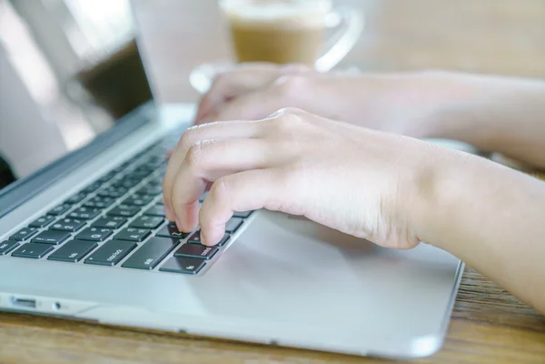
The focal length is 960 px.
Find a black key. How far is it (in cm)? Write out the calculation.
Pixel: (151, 253)
Endpoints: (124, 267), (176, 239)
Span in pixels = sqrt((176 - 124)^2 + (267 - 239)^2) = 59 px
Physical span ≈ 2.5 cm
Distance = focal length * physical span / span in pixels = 960 * 2.5 / 59 = 40.7 cm
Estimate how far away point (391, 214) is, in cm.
39.4
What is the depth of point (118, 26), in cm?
60.9
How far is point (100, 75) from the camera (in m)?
0.579
